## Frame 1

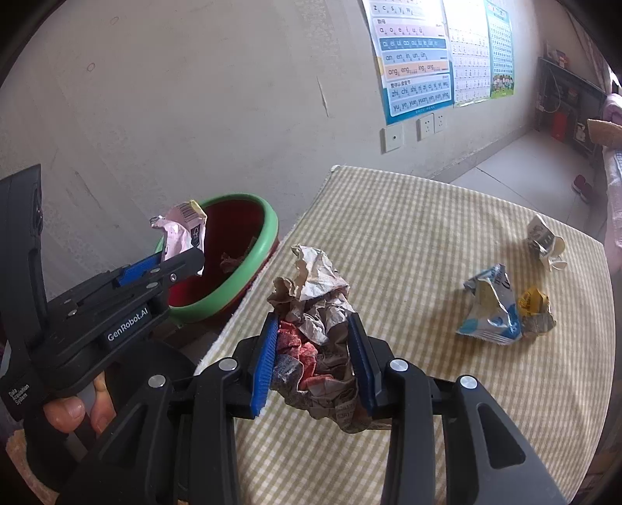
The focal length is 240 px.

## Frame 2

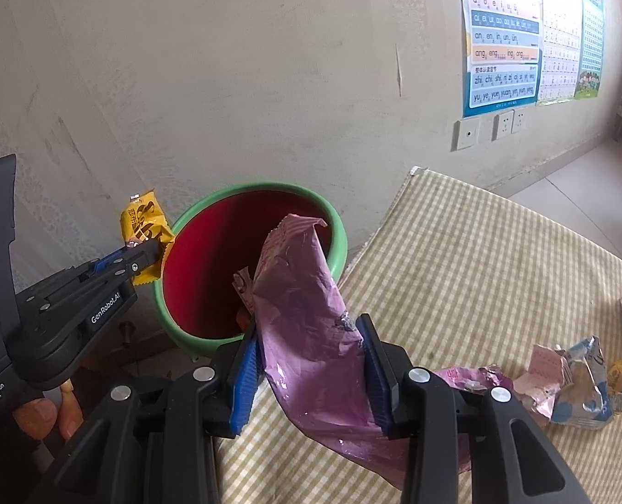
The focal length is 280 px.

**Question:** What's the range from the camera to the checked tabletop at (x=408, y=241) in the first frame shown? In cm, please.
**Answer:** From where the picture was taken, the checked tabletop at (x=408, y=241) in the first frame shown is about 29.0 cm away.

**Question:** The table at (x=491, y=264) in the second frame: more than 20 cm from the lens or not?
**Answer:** yes

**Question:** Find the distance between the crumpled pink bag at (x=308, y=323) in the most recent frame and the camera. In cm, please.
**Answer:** The camera sees the crumpled pink bag at (x=308, y=323) in the most recent frame at a depth of 10.7 cm.

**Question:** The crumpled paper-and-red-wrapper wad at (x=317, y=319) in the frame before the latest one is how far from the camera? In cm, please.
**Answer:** Seen from the camera, the crumpled paper-and-red-wrapper wad at (x=317, y=319) in the frame before the latest one lies at a depth of 11.3 cm.

